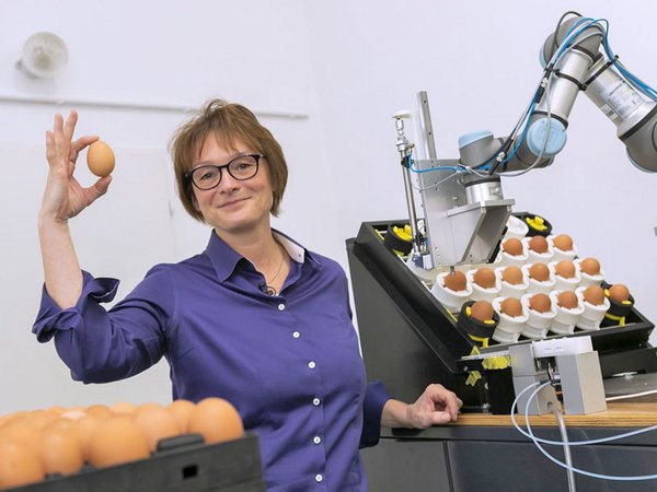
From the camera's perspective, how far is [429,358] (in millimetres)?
1532

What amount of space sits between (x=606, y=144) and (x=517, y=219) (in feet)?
1.51

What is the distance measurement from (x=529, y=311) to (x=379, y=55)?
5.93ft

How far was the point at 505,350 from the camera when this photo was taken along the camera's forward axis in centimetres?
141

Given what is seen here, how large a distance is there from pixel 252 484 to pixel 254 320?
0.69 meters

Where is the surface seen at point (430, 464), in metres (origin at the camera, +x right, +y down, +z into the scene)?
(0.20, 0.43, 1.45)

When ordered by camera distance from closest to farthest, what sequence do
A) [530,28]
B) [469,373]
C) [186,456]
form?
[186,456]
[469,373]
[530,28]

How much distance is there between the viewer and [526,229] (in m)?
1.84

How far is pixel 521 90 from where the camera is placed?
7.82ft

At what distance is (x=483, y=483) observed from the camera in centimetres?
132

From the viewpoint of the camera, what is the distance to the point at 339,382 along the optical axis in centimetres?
127

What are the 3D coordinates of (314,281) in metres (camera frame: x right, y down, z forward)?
(-0.03, 0.07, 1.41)

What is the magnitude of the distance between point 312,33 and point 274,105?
44 centimetres

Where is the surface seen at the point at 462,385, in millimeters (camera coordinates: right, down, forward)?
(263, 274, 1446)

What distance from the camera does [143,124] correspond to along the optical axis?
313 centimetres

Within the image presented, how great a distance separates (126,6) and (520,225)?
2139 mm

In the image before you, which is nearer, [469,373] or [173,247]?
[469,373]

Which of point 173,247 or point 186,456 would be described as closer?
point 186,456

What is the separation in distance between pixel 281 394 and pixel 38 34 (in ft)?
7.07

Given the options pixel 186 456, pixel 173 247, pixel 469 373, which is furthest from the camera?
pixel 173 247

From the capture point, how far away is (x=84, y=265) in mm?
2873

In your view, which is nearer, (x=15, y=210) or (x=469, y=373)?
(x=469, y=373)

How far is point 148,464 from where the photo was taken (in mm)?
525
